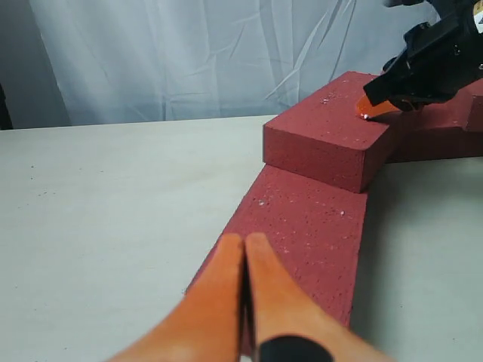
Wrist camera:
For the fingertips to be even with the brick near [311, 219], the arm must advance 166 millimeters.
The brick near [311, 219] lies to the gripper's right.
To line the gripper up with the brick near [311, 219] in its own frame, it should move 56 millimeters right and 76 millimeters down.
